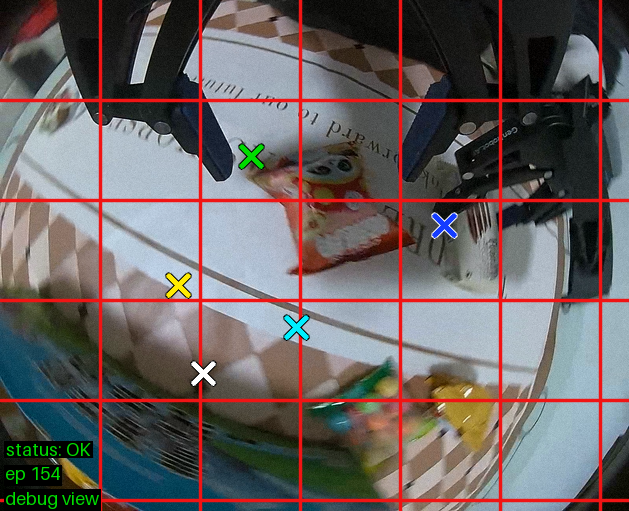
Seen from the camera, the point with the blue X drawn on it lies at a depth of eighteen centimetres.
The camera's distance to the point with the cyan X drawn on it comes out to fifteen centimetres.
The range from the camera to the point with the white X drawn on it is fourteen centimetres.
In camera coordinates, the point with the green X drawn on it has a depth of sixteen centimetres.
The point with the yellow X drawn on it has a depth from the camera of fourteen centimetres.
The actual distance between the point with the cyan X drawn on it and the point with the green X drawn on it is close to twelve centimetres.
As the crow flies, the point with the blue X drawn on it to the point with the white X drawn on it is twenty-two centimetres.
